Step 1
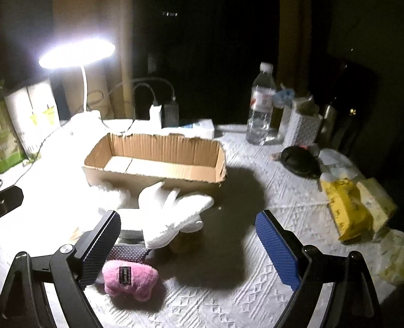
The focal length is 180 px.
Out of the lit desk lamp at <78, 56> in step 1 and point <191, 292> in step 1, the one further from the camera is the lit desk lamp at <78, 56> in step 1.
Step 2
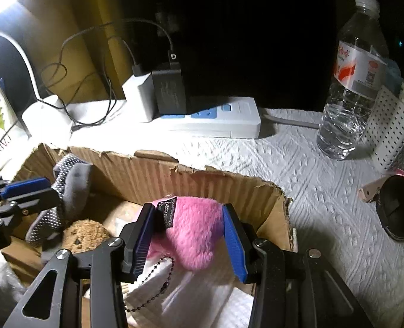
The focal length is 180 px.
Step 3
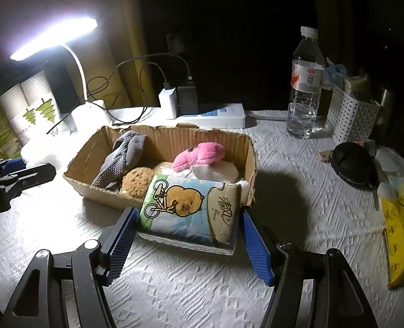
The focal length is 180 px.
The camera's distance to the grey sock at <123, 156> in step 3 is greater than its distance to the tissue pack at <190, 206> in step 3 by 15.1 centimetres.
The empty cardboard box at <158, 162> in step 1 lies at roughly 39.4 centimetres from the camera.
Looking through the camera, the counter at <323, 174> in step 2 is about 19.3 centimetres away.
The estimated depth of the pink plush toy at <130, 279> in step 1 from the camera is 17.4 centimetres.
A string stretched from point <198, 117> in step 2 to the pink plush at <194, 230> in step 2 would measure 16.3 centimetres.
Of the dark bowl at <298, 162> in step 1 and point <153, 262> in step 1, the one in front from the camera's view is point <153, 262> in step 1.
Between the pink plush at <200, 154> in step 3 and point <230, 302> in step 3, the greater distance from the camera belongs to the pink plush at <200, 154> in step 3.
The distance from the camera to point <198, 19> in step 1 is 54.1 centimetres.
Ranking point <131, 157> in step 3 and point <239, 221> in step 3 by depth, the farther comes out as point <131, 157> in step 3.
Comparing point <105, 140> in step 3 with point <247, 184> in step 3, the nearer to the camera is point <247, 184> in step 3.
